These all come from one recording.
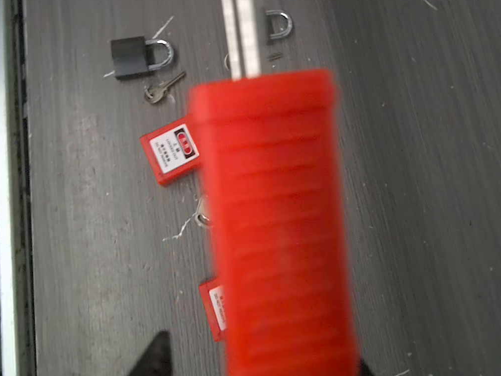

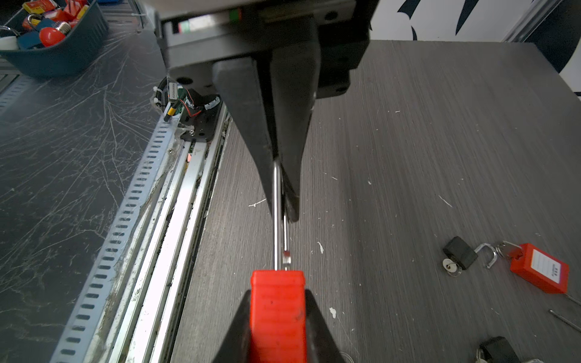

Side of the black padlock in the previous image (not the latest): left.
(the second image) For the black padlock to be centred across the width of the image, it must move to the left.
